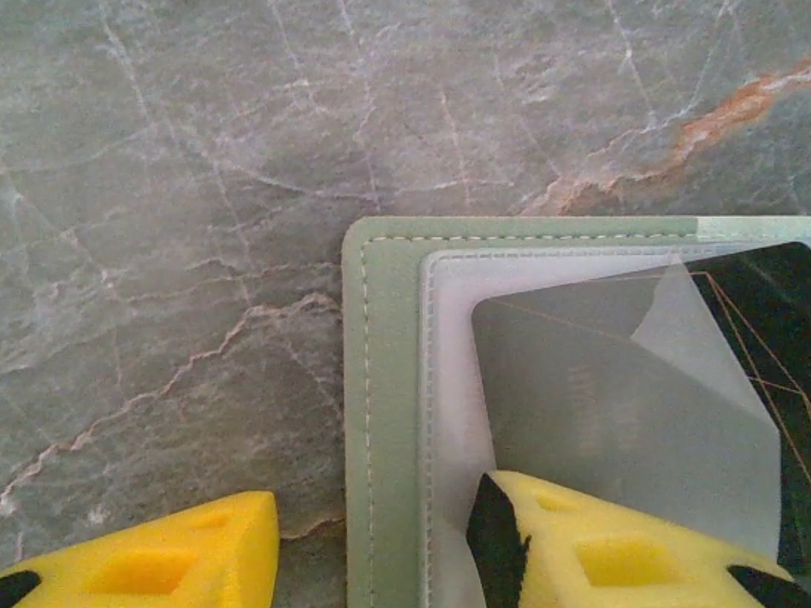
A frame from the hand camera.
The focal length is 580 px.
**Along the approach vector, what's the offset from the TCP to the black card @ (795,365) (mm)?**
12

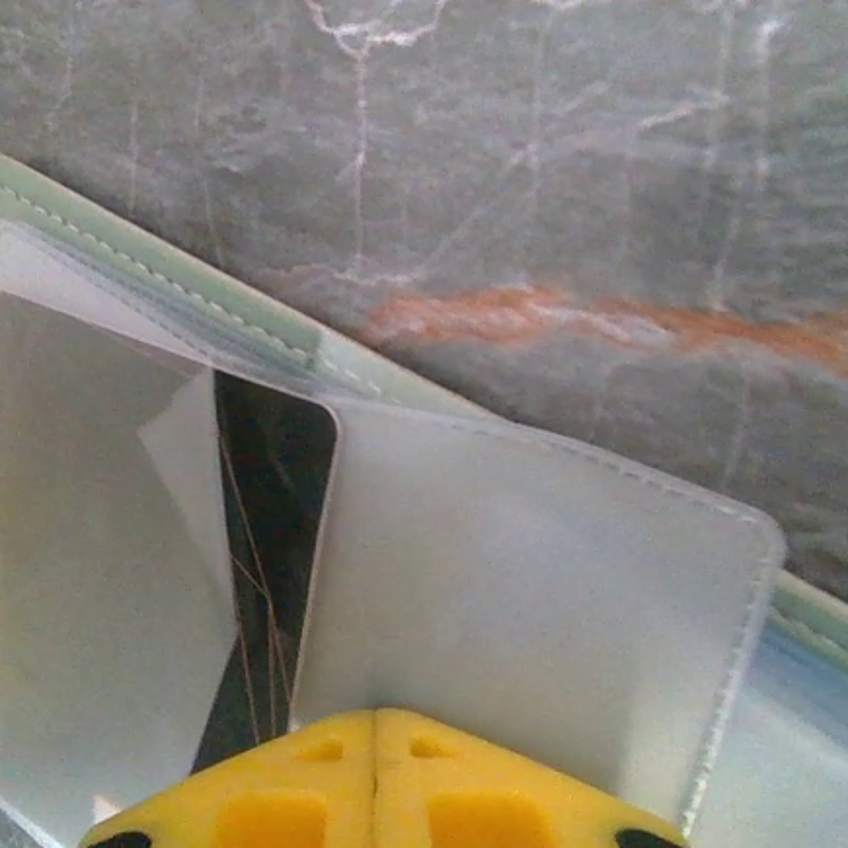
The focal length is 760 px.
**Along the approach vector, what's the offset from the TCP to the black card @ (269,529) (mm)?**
15

